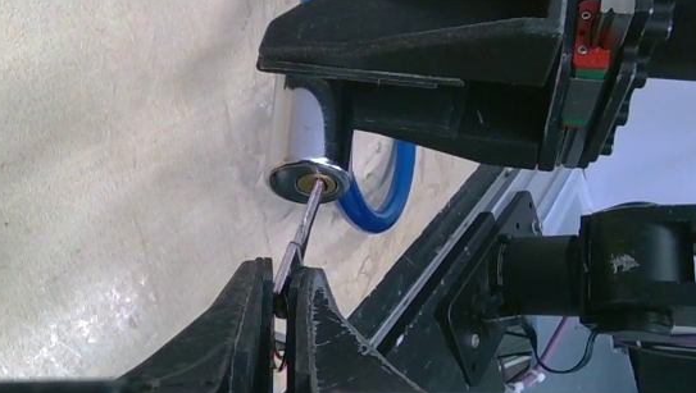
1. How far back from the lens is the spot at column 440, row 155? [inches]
About 16.7 inches.
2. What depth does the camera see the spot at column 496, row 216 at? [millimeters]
About 482 millimeters.
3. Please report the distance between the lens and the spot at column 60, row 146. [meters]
About 0.194 meters.
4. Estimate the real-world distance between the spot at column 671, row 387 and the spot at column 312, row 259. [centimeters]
About 67.6 centimeters.
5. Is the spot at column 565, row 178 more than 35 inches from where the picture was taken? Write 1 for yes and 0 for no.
0
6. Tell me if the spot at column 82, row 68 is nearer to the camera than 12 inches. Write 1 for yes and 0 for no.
1
